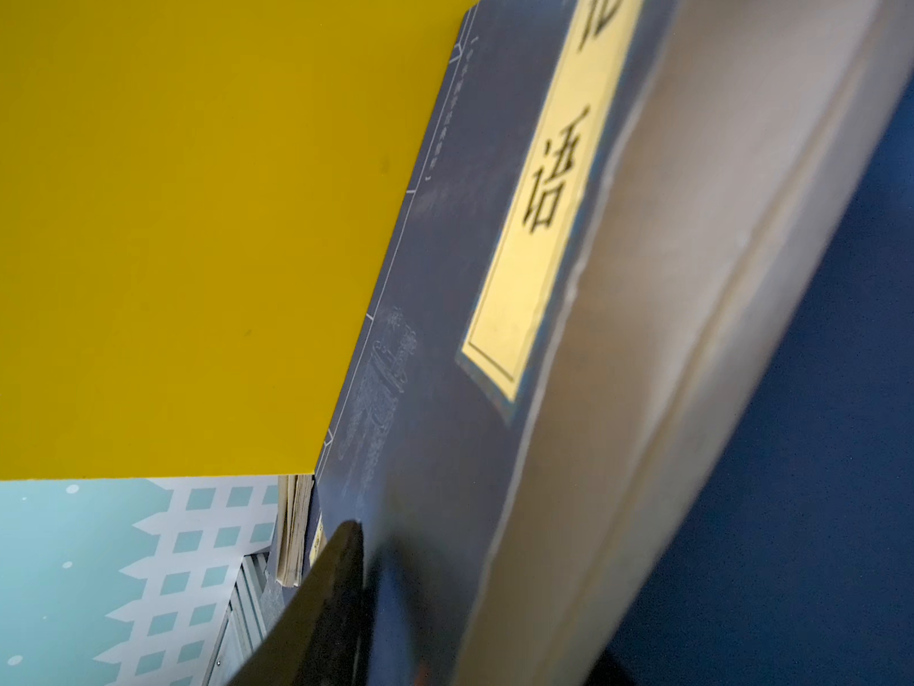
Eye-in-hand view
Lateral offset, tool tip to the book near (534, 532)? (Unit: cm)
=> Around 1.6 cm right.
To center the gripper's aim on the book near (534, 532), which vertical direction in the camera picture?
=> Up, as the camera sees it.
